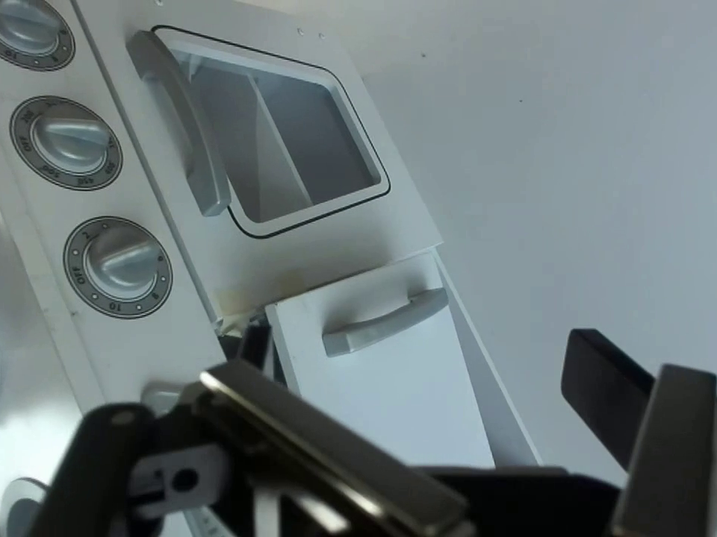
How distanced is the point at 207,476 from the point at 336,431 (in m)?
0.03

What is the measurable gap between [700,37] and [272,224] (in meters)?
0.37

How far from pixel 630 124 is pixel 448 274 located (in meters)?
0.22

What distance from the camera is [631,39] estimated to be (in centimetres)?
48.1

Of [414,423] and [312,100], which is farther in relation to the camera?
[312,100]

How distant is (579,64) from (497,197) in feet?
0.46

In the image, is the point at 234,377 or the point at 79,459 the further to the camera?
the point at 234,377

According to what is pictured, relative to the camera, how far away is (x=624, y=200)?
0.51 metres

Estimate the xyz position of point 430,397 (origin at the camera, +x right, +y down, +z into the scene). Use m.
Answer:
(0.050, 0.091, 0.388)

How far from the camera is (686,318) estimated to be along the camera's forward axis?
0.51m

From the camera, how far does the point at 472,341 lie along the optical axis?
22.21 inches

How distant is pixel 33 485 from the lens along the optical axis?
0.28 meters

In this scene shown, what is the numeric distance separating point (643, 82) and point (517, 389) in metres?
0.32

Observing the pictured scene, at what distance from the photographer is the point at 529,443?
54.7 cm

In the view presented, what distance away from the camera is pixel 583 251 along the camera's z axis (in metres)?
0.54

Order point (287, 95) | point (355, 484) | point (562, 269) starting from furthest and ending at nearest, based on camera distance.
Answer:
point (562, 269) > point (287, 95) > point (355, 484)

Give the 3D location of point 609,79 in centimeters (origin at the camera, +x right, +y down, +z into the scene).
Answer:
(21.7, -16.5, 49.6)

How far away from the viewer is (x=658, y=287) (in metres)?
0.51

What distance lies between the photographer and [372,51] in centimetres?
62.1

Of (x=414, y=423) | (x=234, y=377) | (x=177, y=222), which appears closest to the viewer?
(x=234, y=377)

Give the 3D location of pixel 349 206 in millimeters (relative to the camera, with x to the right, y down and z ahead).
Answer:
(-7, -49, 440)

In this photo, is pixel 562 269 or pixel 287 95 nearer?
pixel 287 95

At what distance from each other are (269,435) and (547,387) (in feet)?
1.79
